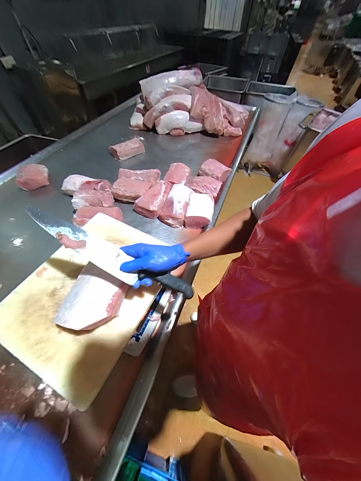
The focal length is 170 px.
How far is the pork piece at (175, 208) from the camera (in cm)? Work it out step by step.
Opposite edges: (187, 186), (168, 225)
Actual span: about 20.3 cm
Span in the image = sqrt((187 - 168)^2 + (225 - 186)^2) = 43 px
Distance = focal length * actual span / span in the image = 170 * 20.3 / 43 = 80.3 cm
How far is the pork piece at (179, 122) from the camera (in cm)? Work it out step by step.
Opposite edges: (154, 122), (202, 122)
Actual span: about 33.7 cm
Span in the image = 202 - 154 = 48 px
Distance = focal length * actual span / span in the image = 170 * 33.7 / 48 = 119.4 cm
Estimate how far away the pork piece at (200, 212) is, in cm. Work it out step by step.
Opposite edges: (198, 193), (198, 229)
Actual span: about 16.8 cm
Span in the image = 229 - 193 = 36 px
Distance = focal length * actual span / span in the image = 170 * 16.8 / 36 = 79.3 cm
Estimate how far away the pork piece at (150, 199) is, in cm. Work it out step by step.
Opposite edges: (162, 180), (145, 217)
Actual span: about 19.5 cm
Span in the image = sqrt((162 - 145)^2 + (217 - 180)^2) = 41 px
Distance = focal length * actual span / span in the image = 170 * 19.5 / 41 = 80.9 cm
